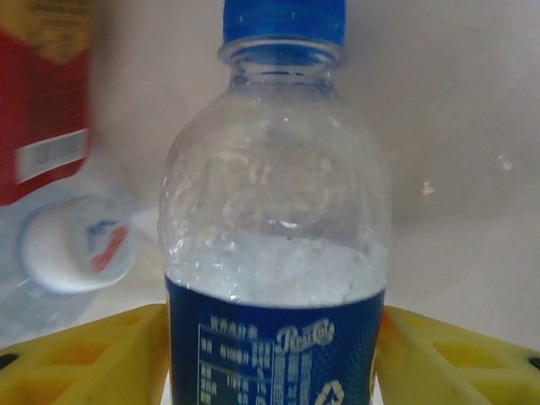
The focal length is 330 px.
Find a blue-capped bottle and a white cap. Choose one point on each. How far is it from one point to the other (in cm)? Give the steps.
Blue-capped bottle: pixel (274, 202), depth ≈ 7.2 cm
White cap: pixel (78, 249), depth ≈ 10.2 cm
Offset across the image ≈ 6.2 cm
Depth offset = 10.2 − 7.2 = 3.0 cm
Distance = √(offset across the image² + depth offset²) = √(6.2² + 3.0²) = 6.9 cm
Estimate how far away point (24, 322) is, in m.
0.111
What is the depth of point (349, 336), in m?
0.071
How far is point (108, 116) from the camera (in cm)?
12.4
